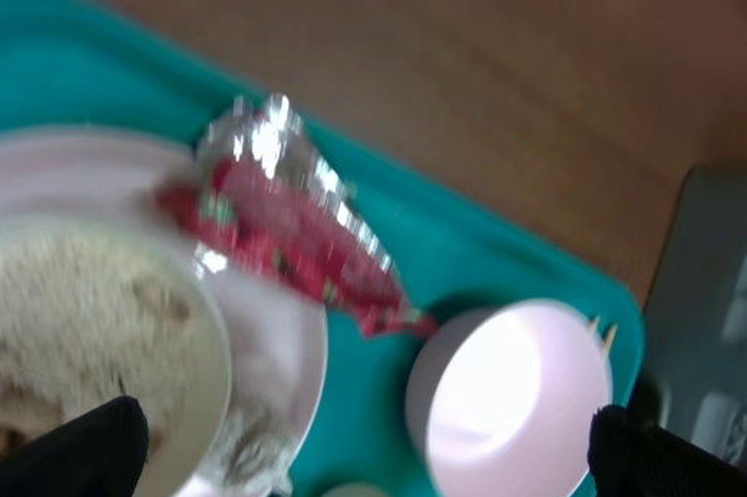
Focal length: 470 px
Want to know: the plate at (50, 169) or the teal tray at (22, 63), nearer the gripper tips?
The plate, it's closer.
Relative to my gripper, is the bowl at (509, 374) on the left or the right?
That's right.
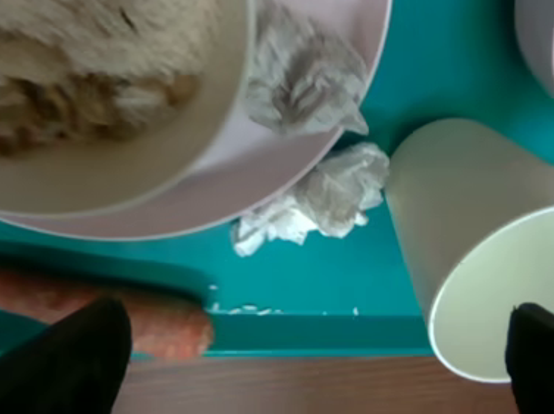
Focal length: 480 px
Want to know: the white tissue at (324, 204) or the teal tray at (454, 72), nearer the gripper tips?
The white tissue, it's closer.
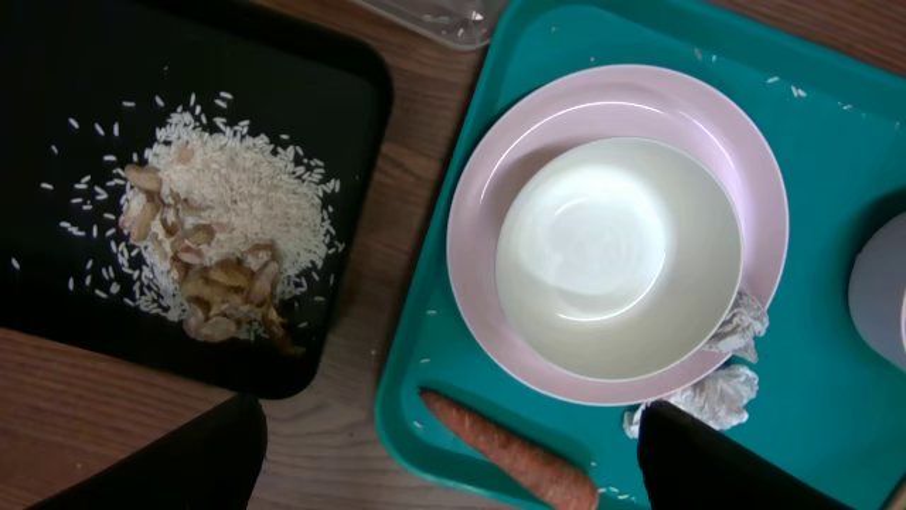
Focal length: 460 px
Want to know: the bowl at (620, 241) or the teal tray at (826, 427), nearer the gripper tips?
The bowl, it's closer.
